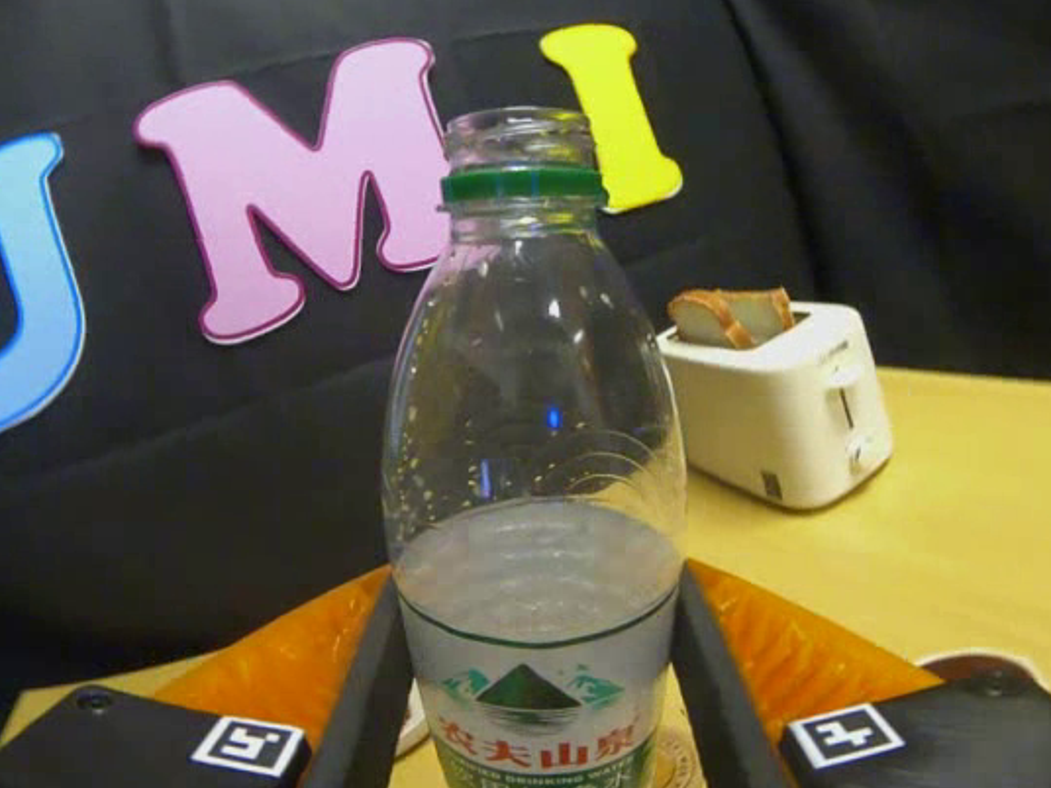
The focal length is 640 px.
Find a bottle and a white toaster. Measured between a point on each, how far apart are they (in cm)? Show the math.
Bottle: at (536, 465), depth ≈ 10.6 cm
White toaster: at (779, 400), depth ≈ 46.5 cm
Difference across the image ≈ 18.3 cm
Depth difference = 46.5 − 10.6 = 35.9 cm
Distance = √(difference across the image² + depth difference²) = √(18.3² + 35.9²) = 40.3 cm
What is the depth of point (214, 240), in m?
0.569
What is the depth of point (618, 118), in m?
0.835
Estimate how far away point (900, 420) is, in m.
0.598
